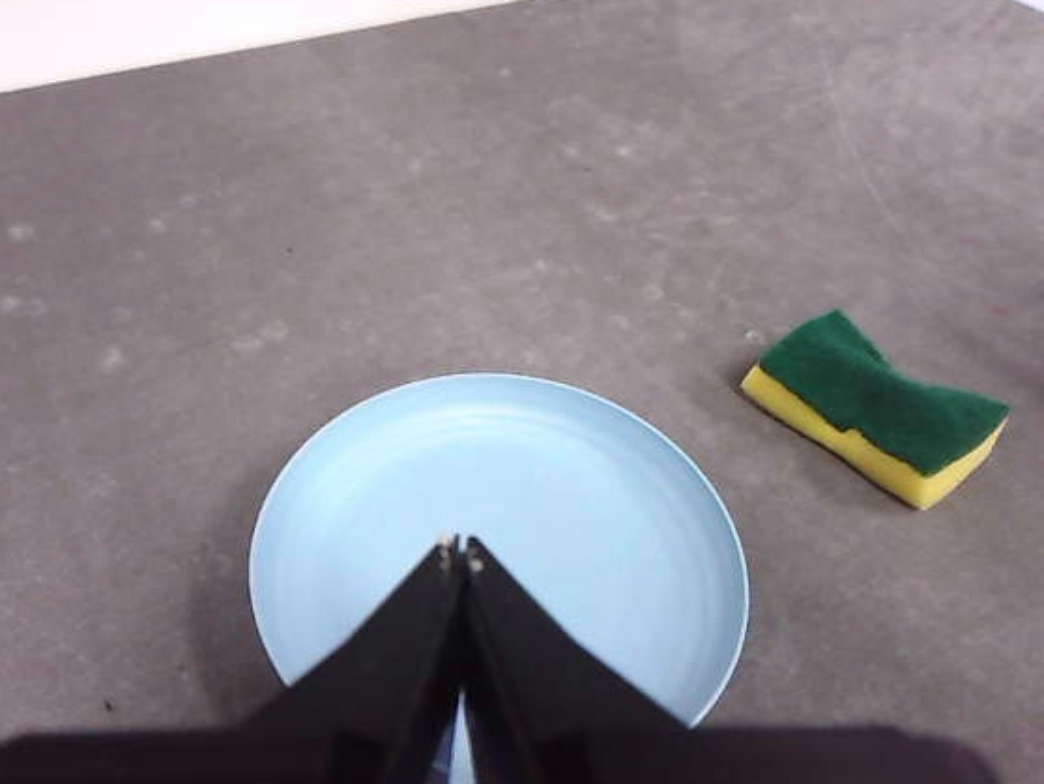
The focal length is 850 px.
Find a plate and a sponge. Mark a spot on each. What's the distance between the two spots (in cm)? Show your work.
Plate: pixel (597, 513), depth ≈ 38.7 cm
Sponge: pixel (917, 438), depth ≈ 39.6 cm
Offset across the image ≈ 15.3 cm
Depth offset = 39.6 − 38.7 = 0.9 cm
Straight-line distance = √(offset across the image² + depth offset²) = √(15.3² + 0.9²) = 15.3 cm
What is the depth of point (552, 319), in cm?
49.4
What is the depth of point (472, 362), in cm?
46.4
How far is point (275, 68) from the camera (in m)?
0.71
